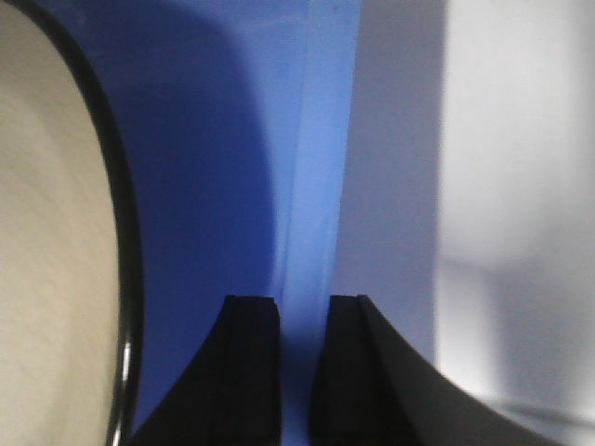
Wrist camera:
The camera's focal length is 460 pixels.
1. what is distance of the surface at 357,210 to the camera
Measure in cm. Roughly is fine. Don't use digits.
Nineteen centimetres
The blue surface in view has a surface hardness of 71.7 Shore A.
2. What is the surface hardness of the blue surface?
71.7 Shore A
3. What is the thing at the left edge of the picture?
It is a pale, cream-coloured object with a rounded, dark rim.
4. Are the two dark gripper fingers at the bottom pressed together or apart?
Slightly apart
5. Which is closer to where the photo was taken from, the surface at 401,107 or the surface at 319,407?
The surface at 319,407
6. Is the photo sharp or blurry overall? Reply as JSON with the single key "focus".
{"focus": "blurry"}
7. Tell me the distance from the viewpoint to the disk at pixel 46,233. Measure in cm. Roughly is fine. Don't use digits.
Sixteen centimetres
